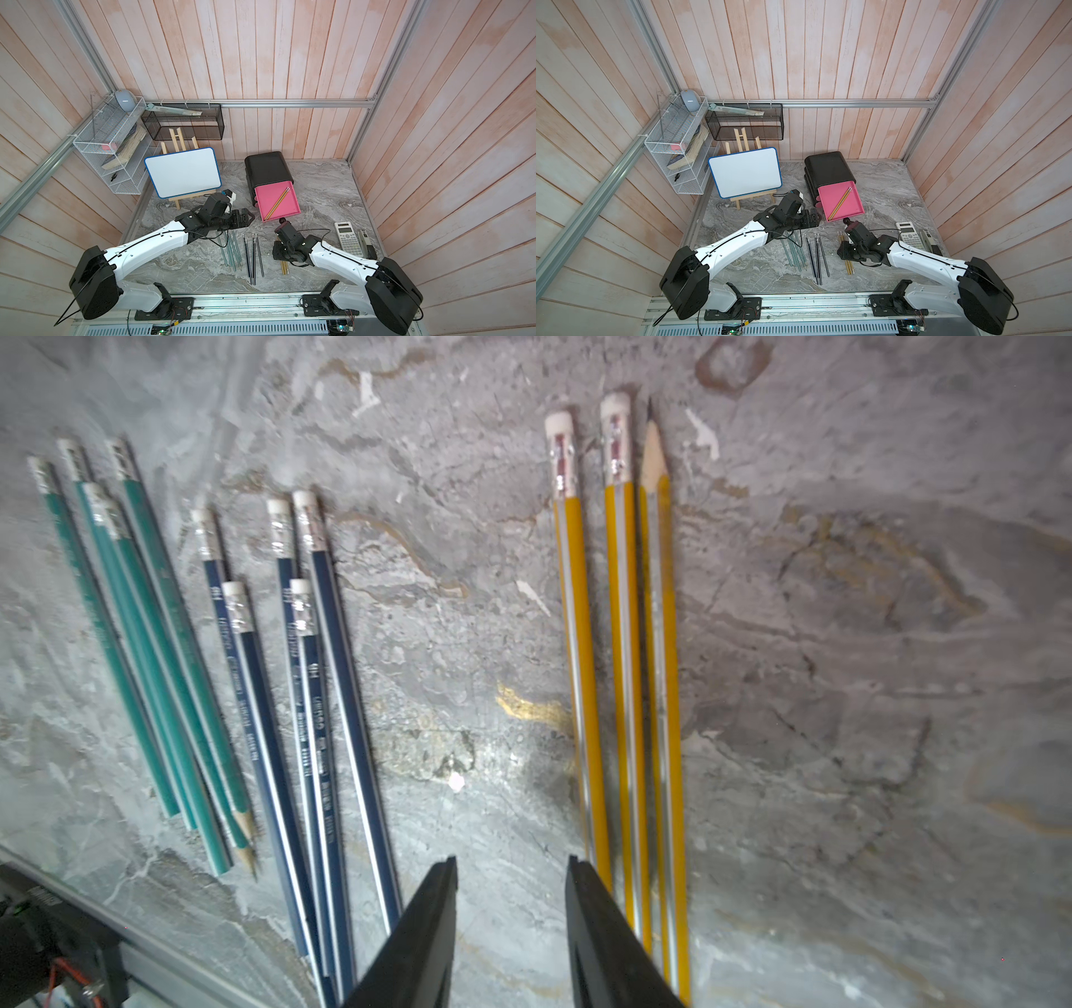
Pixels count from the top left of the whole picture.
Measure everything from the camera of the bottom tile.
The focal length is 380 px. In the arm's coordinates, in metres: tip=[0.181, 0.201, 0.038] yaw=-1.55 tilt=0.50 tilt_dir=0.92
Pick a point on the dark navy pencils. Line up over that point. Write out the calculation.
Dark navy pencils: pixel (301, 713)
Where the gripper would land: (552, 820)
Gap right in the image ~ -0.102 m
Gap up in the image ~ 0.024 m
Image right, in the arm's axes = (cos(yaw), sin(yaw)) = (cos(-1.55), sin(-1.55)) = (0.021, -1.000)
Image up, in the arm's axes = (-sin(yaw), cos(yaw)) = (1.000, 0.021)
Move = gap right * image right + gap up * image up = -0.102 * (0.021, -1.000) + 0.024 * (1.000, 0.021) = (0.022, 0.103) m
New position = tip + move = (0.181, 0.201) + (0.022, 0.103) = (0.203, 0.304) m
Distance to move = sqrt(0.022**2 + 0.103**2) = 0.105 m
Lined up before the move (within 0.02 m)? 0.105 >= 0.02, so no
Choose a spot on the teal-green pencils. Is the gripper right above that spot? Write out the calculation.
Teal-green pencils: pixel (156, 661)
Where the gripper would land: (552, 820)
Gap right in the image ~ -0.200 m
Gap up in the image ~ 0.038 m
Image right, in the arm's axes = (cos(yaw), sin(yaw)) = (cos(-1.55), sin(-1.55)) = (0.021, -1.000)
Image up, in the arm's axes = (-sin(yaw), cos(yaw)) = (1.000, 0.021)
Move = gap right * image right + gap up * image up = -0.200 * (0.021, -1.000) + 0.038 * (1.000, 0.021) = (0.034, 0.201) m
New position = tip + move = (0.181, 0.201) + (0.034, 0.201) = (0.215, 0.402) m
Distance to move = sqrt(0.034**2 + 0.201**2) = 0.204 m
Lined up (within 0.02 m)? 0.204 >= 0.02, so no
